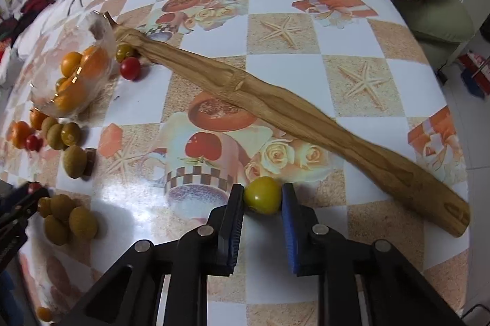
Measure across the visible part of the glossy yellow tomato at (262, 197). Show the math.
Real span ≈ 2.2 cm
Opposite edges: (262, 176), (262, 214)
Apparent span = 214 − 176 = 38 px
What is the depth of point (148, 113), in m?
0.153
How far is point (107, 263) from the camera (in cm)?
10.7
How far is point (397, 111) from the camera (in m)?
0.146
